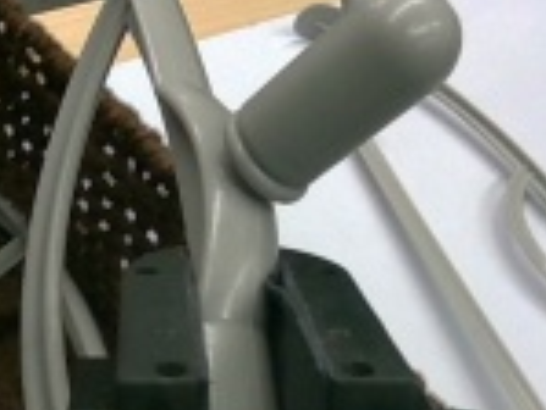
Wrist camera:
The distance between the lens and the surface at <247, 34> is 0.52 m.
From the viewpoint of this photo, the surface at <9, 199> is 0.31 m away.
The depth of the surface at <225, 23> is 0.57 m.
